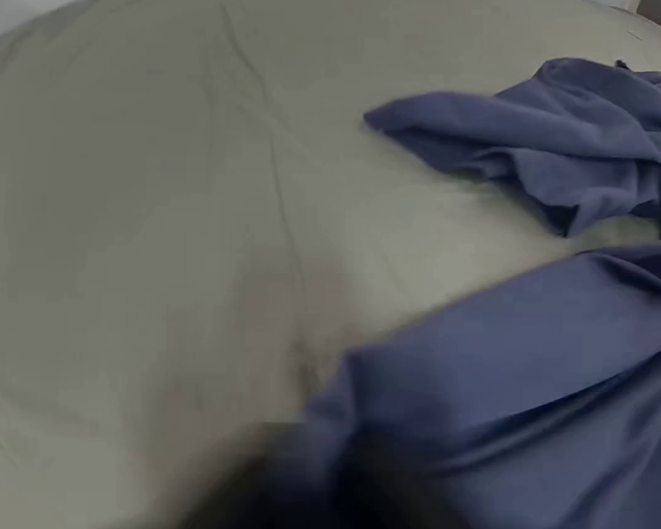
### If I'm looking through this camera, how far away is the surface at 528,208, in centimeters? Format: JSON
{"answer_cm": 16.4}

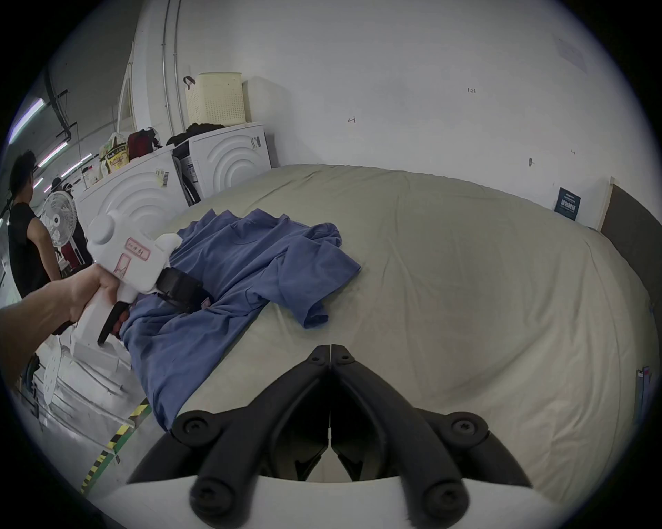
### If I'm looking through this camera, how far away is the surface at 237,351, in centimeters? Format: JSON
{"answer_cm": 20.6}

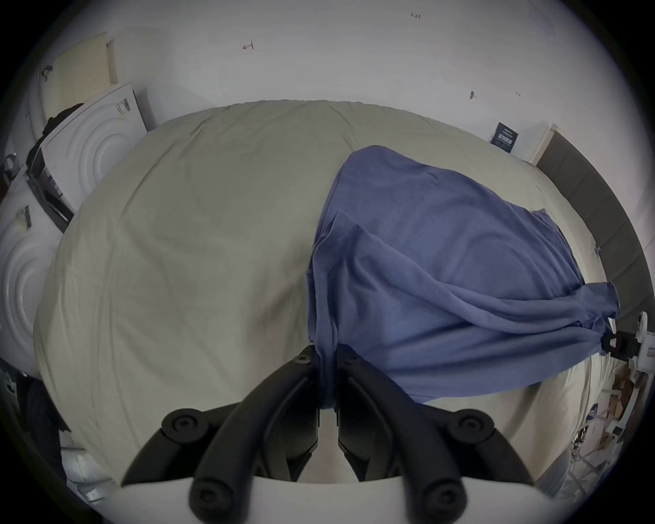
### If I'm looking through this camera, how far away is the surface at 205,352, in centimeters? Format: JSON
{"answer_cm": 14.0}

